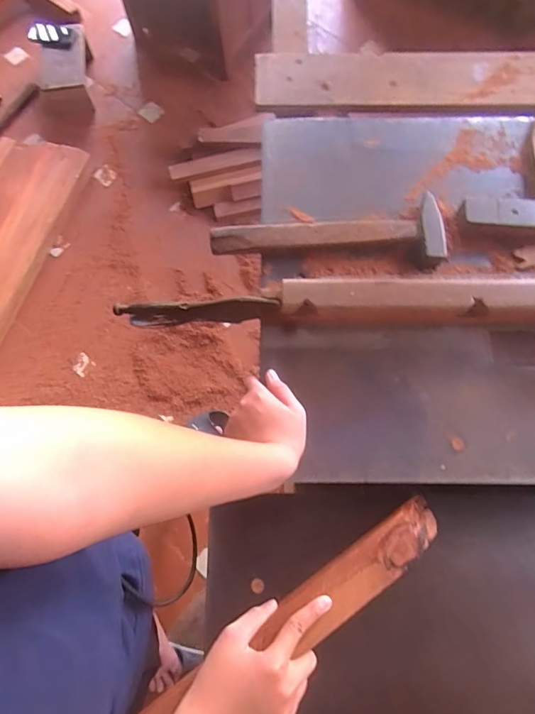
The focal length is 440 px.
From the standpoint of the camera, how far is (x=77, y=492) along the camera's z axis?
235 mm

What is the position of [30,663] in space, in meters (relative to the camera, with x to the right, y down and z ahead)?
(-0.133, 0.173, 0.249)

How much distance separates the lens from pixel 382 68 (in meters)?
0.657

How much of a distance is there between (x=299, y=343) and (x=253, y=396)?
0.304 feet

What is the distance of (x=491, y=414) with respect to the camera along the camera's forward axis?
1.681 feet

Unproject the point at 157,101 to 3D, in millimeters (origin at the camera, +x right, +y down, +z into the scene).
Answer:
(-415, -961, 1662)

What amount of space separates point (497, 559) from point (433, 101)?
63.0 cm

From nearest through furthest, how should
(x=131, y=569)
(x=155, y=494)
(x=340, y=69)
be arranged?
(x=155, y=494), (x=131, y=569), (x=340, y=69)

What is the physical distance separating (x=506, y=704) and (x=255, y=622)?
0.894 feet

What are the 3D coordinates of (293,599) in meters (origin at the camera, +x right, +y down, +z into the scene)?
(0.027, 0.254, 0.464)

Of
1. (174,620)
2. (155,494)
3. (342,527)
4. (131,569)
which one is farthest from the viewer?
(174,620)

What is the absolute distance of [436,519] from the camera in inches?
20.30

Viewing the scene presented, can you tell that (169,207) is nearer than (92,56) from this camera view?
Yes

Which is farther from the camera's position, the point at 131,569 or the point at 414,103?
the point at 414,103

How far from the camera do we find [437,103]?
25.60 inches

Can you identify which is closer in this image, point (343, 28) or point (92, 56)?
point (92, 56)

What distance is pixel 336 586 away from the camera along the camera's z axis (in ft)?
1.508

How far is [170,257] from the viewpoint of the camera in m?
1.450

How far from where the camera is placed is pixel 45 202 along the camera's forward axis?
1.461 meters

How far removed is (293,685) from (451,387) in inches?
13.70

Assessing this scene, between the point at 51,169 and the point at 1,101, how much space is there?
418 millimetres

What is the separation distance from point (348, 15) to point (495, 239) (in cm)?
187.8

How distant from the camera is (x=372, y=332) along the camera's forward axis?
53.5 cm
